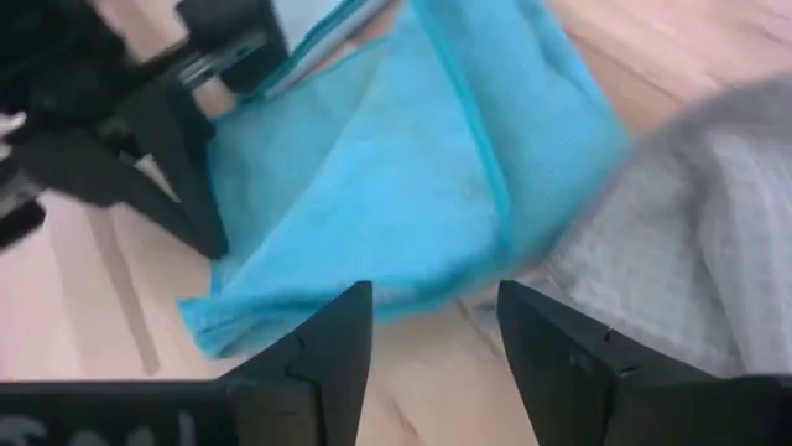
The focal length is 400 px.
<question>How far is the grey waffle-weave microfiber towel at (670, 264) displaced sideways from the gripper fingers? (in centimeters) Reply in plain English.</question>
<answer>Looks like 8.0 centimeters right.</answer>
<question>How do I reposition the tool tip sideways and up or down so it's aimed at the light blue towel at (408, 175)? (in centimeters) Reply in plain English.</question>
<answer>Adjust 0.6 centimeters left and 1.4 centimeters up.</answer>
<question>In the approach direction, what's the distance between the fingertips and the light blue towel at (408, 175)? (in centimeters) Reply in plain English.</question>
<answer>Estimated 7.9 centimeters.</answer>
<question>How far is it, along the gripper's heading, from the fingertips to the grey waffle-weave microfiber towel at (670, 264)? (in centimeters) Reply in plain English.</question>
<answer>Estimated 2.4 centimeters.</answer>
